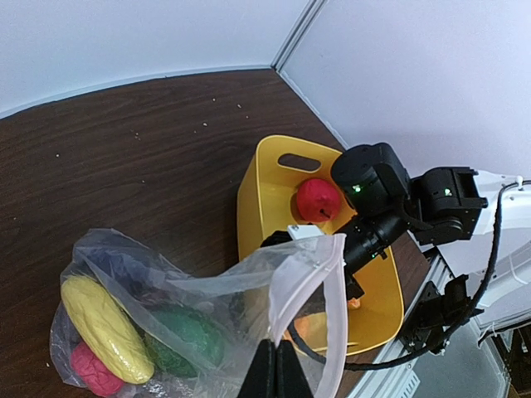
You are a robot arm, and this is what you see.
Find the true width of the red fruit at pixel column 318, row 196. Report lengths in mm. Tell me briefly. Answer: The width across the red fruit at pixel column 318, row 196 works out to 78 millimetres.
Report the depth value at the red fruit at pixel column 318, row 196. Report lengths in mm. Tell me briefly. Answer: The red fruit at pixel column 318, row 196 lies at roughly 467 millimetres from the camera.
